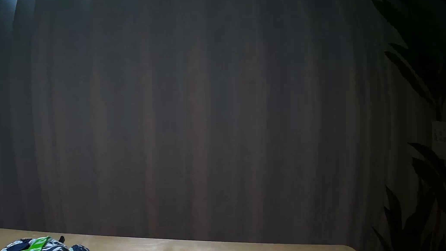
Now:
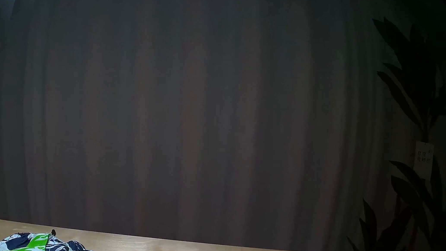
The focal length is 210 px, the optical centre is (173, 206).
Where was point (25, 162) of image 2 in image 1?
[37, 173]
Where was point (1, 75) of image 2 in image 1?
[7, 89]
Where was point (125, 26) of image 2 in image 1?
[125, 28]
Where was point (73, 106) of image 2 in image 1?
[80, 114]
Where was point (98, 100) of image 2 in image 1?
[104, 105]
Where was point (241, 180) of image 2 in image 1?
[256, 174]
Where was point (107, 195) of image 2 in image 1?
[120, 200]
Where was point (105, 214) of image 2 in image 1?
[119, 219]
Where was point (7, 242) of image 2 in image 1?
[9, 248]
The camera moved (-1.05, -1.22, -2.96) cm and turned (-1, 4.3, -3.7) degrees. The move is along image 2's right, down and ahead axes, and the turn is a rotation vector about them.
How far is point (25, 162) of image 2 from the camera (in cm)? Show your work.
Match in image 1: (37, 173)
Lens distortion: too large to triangulate
Depth ~ 107.8 cm
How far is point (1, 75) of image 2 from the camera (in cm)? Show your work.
Match in image 1: (7, 89)
Lens distortion: too large to triangulate
Depth ~ 97.0 cm
